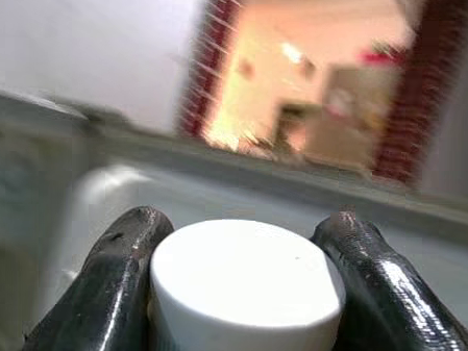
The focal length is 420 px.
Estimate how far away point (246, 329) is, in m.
0.064
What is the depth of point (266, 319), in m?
0.065
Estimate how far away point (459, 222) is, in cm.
26.9
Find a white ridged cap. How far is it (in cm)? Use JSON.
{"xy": [245, 309], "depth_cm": 6.7}
